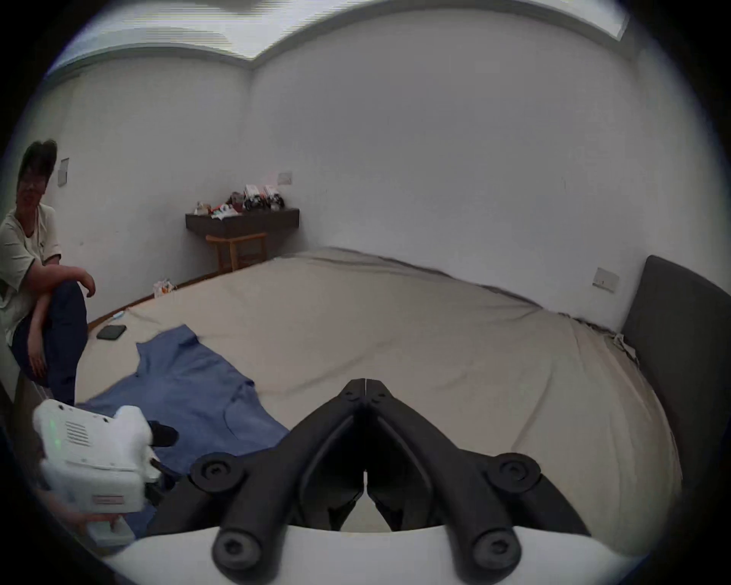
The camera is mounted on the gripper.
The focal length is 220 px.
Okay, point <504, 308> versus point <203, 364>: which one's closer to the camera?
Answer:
point <203, 364>
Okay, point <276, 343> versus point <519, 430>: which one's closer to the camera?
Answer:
point <519, 430>
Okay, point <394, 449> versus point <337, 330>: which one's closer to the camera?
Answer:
point <394, 449>
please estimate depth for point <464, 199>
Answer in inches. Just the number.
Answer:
36.4
